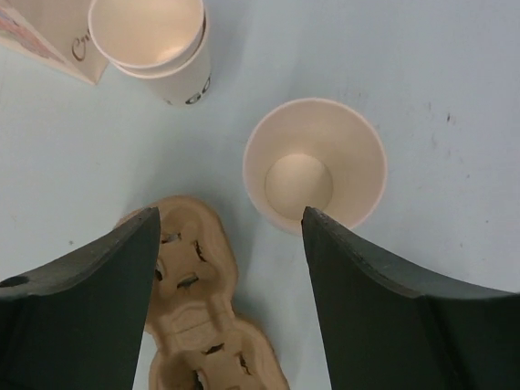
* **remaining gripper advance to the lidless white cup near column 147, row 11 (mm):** 211
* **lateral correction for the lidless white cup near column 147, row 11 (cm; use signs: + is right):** -7
